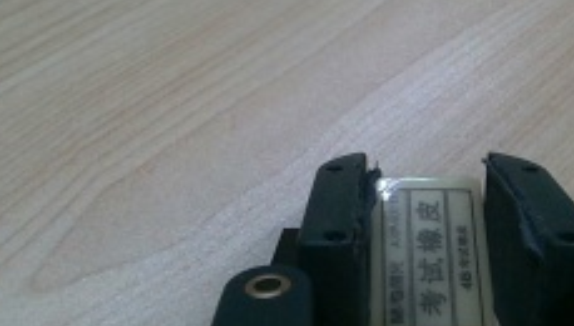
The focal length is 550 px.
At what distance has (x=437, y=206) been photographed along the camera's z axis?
0.095 meters

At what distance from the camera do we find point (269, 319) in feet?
0.211

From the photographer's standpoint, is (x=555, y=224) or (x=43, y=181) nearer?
(x=555, y=224)

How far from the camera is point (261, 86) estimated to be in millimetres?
141

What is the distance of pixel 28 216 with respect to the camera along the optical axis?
12.9 centimetres

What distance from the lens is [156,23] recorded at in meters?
0.156

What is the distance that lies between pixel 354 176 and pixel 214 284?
1.72 inches

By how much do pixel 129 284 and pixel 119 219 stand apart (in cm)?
1.6

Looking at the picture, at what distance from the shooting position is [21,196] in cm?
13.2

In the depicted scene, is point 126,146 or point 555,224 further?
point 126,146

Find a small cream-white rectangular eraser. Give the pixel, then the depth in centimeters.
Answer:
(432, 267), 8.9 centimeters

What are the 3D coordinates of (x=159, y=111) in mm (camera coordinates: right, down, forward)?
(-30, -13, 140)

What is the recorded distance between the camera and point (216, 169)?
130 millimetres

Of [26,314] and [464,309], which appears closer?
[464,309]

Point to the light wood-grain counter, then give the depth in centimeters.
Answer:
[154,56], 14.9 centimeters

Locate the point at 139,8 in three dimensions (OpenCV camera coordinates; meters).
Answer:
(-0.040, -0.043, 0.159)

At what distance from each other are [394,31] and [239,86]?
0.147ft

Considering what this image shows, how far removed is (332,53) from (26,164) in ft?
0.255

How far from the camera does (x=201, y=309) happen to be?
11.4 centimetres
